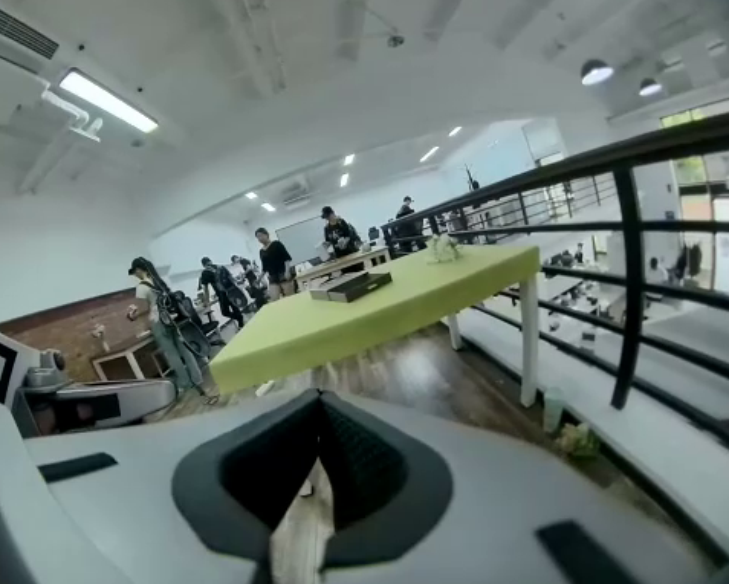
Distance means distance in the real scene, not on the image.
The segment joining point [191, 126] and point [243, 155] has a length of 3.1 ft.
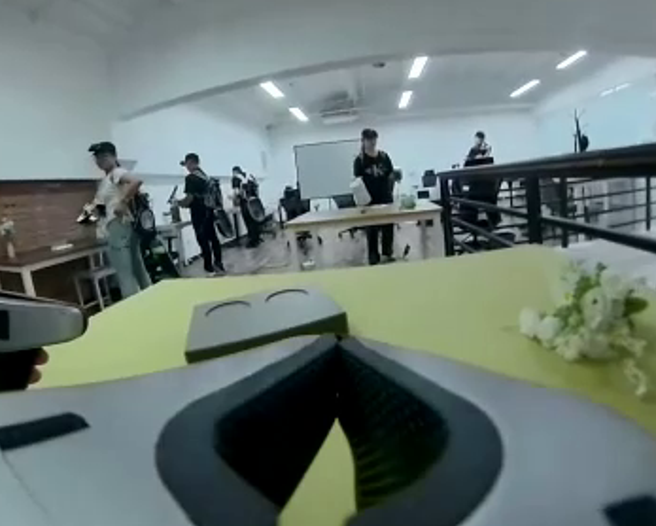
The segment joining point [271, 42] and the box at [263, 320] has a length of 9.1 ft.
